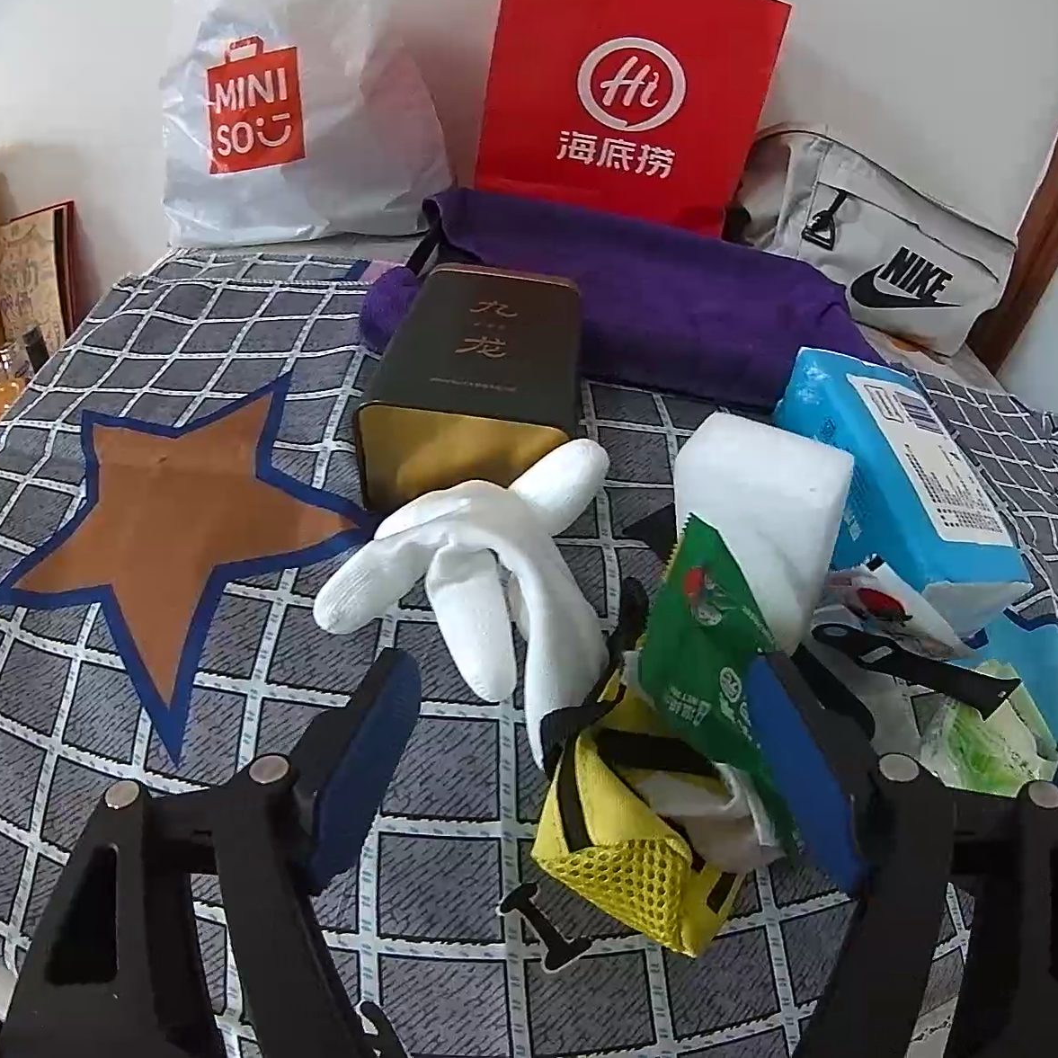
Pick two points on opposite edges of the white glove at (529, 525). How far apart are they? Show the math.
Actual span ~ 8.1 cm
Endpoints: (449, 650), (584, 440)
Span in the image = sqrt((584 - 449)**2 + (650 - 440)**2) = 250 px
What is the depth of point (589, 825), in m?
0.124
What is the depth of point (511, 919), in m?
0.129
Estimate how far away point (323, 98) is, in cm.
25.9
